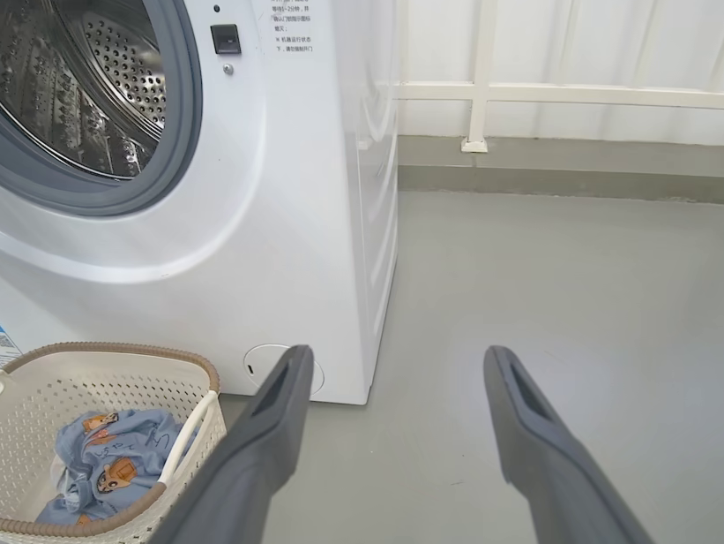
**Which object, the spot at pixel (44, 90) or the white railing located at (658, 98), has more distance to the camera?**
The white railing located at (658, 98)

**what is distance of the low kerb located at (658, 173) to the camera
A rough figure will do.**
Approximately 0.99 m

**How far off is the spot at pixel (705, 143) from whoever took this picture? A rough figure will do.**
Approximately 1.12 m

**The spot at pixel (621, 326) or the spot at pixel (69, 111), farther from camera?**
The spot at pixel (621, 326)

**Find the distance between the low kerb located at (658, 173) and the spot at pixel (31, 94). A rough figure will do.**
Approximately 1.19 m

